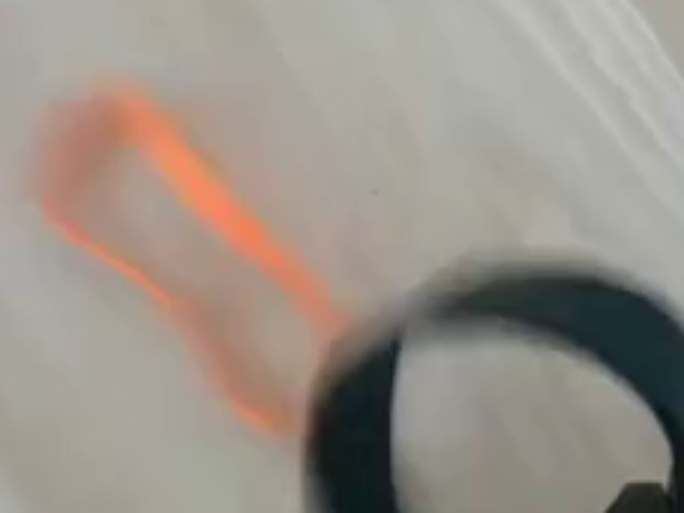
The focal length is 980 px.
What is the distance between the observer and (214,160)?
19.4 cm

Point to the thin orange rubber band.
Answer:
(181, 247)

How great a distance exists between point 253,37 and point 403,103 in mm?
33

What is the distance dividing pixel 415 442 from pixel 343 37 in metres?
0.076

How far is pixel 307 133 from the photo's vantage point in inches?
7.40

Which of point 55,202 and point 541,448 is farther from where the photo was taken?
point 55,202

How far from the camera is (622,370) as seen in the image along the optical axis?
0.158m

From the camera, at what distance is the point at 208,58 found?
19.8 cm

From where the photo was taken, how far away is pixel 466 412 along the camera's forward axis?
166 mm

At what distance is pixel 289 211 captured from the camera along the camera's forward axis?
0.611 feet

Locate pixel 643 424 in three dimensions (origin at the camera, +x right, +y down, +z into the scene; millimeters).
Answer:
(50, 28, 155)

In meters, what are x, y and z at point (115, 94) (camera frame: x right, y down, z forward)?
(-0.041, -0.030, 0.204)

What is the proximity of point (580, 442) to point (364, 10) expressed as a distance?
8.9 centimetres

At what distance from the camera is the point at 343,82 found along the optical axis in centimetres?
18.7

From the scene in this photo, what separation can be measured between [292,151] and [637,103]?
0.064 m

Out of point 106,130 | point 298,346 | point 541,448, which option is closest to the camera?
point 541,448

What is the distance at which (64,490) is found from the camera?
192 mm

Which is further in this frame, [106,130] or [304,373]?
[106,130]
